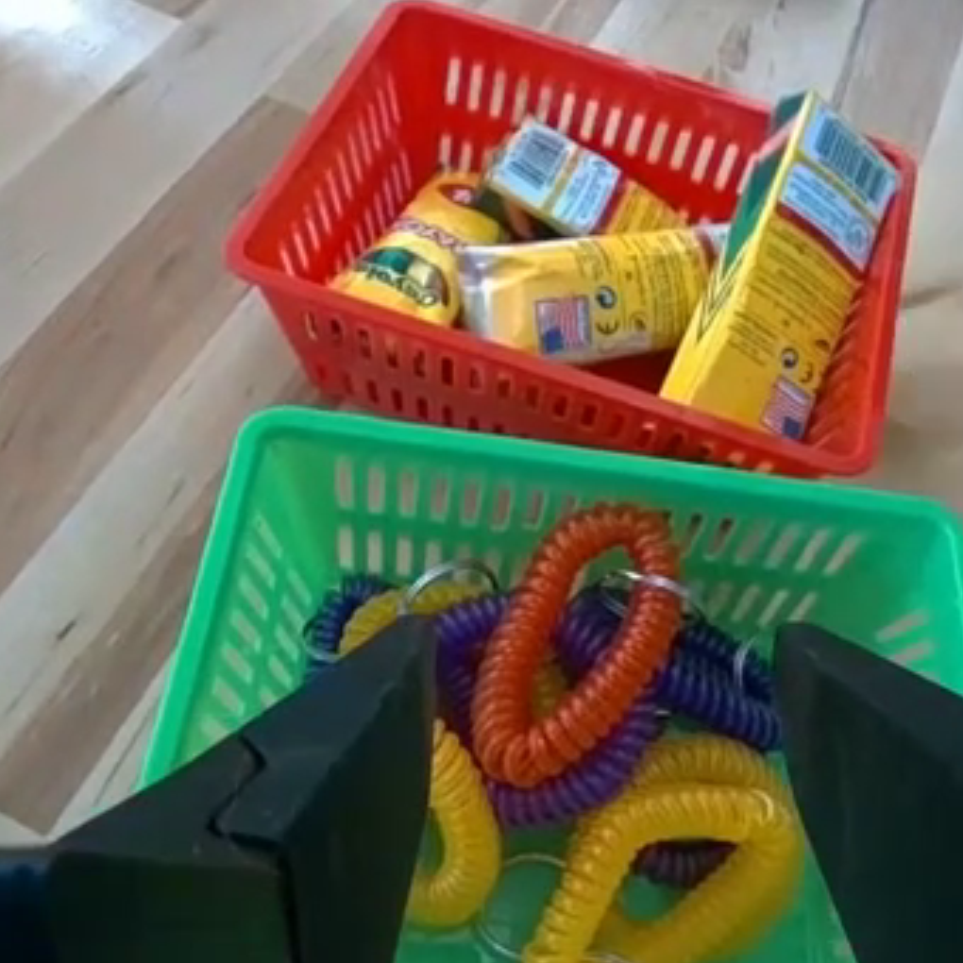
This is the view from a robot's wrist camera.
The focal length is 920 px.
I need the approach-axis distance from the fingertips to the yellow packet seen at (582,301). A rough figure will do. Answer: about 13 centimeters
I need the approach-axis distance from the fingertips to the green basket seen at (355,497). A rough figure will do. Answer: about 10 centimeters
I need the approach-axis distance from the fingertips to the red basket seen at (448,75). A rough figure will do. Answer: about 20 centimeters
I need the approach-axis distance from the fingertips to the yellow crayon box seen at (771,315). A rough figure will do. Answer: about 13 centimeters
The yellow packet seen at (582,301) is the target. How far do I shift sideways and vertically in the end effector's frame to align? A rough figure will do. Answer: right 1 centimeter, up 3 centimeters
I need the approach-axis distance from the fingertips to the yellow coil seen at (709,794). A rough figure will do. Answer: about 5 centimeters
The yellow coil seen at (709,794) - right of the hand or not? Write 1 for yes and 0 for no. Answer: 1
